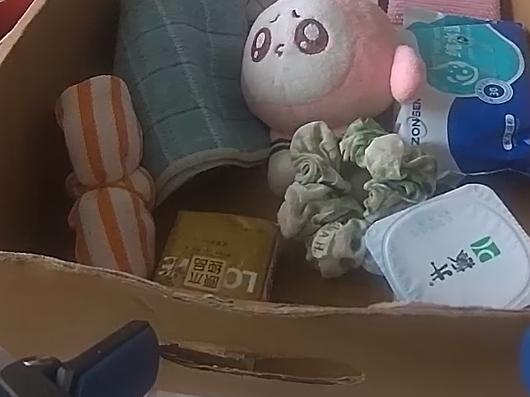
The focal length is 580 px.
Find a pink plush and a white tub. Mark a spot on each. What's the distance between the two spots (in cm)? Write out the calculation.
Pink plush: pixel (316, 62), depth ≈ 29.4 cm
White tub: pixel (458, 261), depth ≈ 22.9 cm
Offset in the image plane ≈ 11.1 cm
Depth offset = 29.4 - 22.9 = 6.5 cm
Total distance = sqrt(offset in the image plane^2 + depth offset^2) = sqrt(11.1^2 + 6.5^2) = 12.9 cm
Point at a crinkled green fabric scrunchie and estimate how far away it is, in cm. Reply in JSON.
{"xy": [346, 184], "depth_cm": 28.4}
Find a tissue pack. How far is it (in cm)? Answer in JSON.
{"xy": [483, 96], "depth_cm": 30.8}
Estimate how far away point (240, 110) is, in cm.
32.5
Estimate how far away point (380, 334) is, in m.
0.172
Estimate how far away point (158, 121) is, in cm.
29.1
